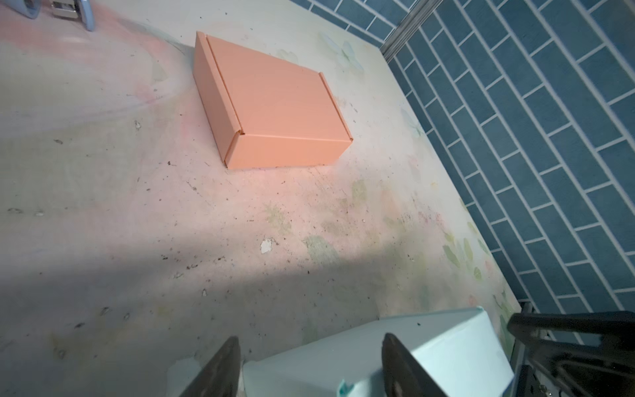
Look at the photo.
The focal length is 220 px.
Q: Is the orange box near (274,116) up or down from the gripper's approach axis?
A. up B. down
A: A. up
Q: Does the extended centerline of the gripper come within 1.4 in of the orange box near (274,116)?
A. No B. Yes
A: A. No
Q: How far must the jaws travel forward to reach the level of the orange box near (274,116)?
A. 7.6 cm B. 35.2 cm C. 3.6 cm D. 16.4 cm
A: D. 16.4 cm
